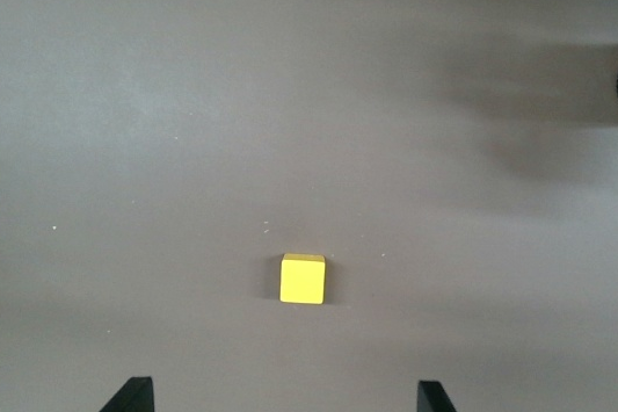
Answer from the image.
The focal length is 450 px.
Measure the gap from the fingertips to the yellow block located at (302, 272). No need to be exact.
35 centimetres
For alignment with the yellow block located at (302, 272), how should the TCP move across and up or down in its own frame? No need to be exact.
left: 1 centimetre; down: 3 centimetres
